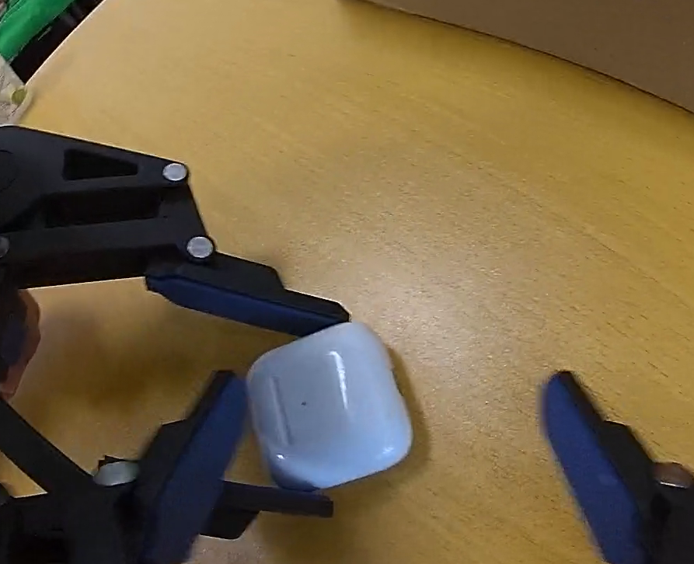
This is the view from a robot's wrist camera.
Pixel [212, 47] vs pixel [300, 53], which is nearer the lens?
pixel [300, 53]
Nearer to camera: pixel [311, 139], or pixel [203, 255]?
pixel [203, 255]
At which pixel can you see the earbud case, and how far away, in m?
[329, 412], 0.12 meters
